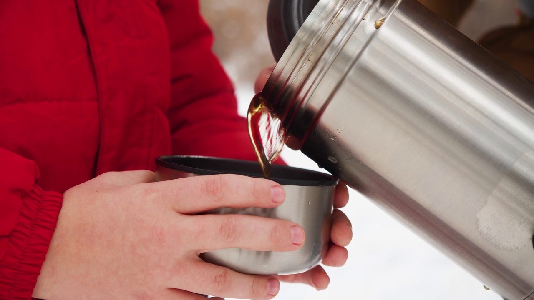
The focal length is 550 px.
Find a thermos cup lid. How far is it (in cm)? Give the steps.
Pixel: (245, 170)
Endpoints: (156, 158), (337, 181)
Apparent size = sqrt((337 - 156)^2 + (181 - 158)^2) = 182 px
Real size: about 9.9 cm
Depth = focal length * real size / apparent size = 550 * 9.9 / 182 = 29.9 cm
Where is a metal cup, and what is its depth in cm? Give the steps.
Pixel: (293, 208)
Endpoints: (157, 159), (328, 241)
Apparent size = sqrt((328 - 157)^2 + (241 - 159)^2) = 190 px
Real size: about 8.4 cm
Depth = focal length * real size / apparent size = 550 * 8.4 / 190 = 24.3 cm
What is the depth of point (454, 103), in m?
0.229
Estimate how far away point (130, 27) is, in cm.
32.0
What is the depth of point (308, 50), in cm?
23.1
